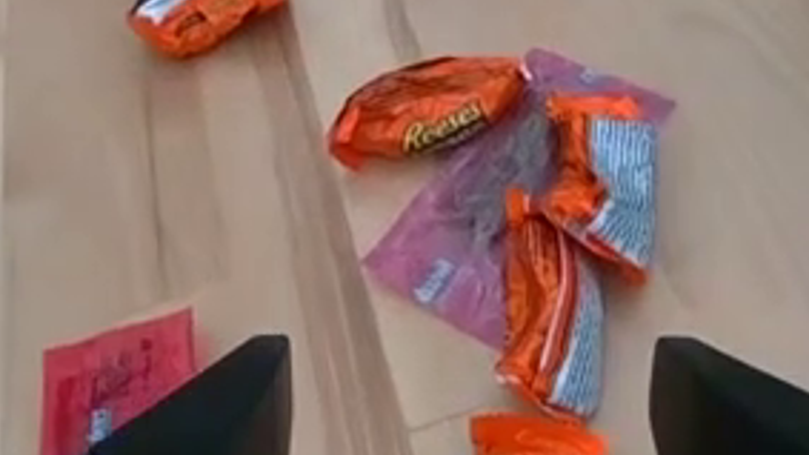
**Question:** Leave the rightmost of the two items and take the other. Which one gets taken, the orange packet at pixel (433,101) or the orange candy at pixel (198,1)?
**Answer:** The orange candy.

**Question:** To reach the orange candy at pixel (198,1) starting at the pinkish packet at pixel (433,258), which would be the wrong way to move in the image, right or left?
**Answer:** Right.

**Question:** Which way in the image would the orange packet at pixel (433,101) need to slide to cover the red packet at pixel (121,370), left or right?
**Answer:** Left.

